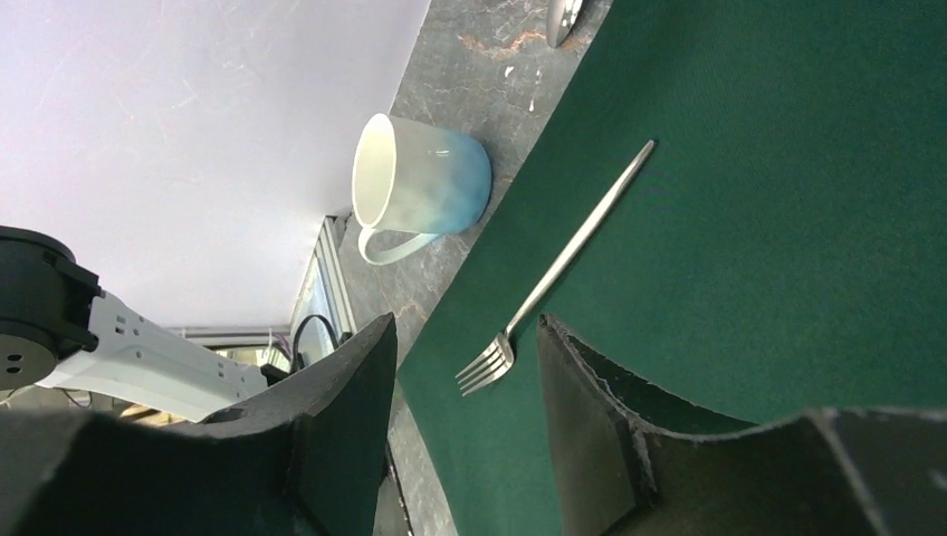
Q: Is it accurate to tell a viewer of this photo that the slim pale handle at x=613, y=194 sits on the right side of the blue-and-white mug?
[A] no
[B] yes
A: B
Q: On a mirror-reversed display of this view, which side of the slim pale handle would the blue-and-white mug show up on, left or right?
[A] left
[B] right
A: B
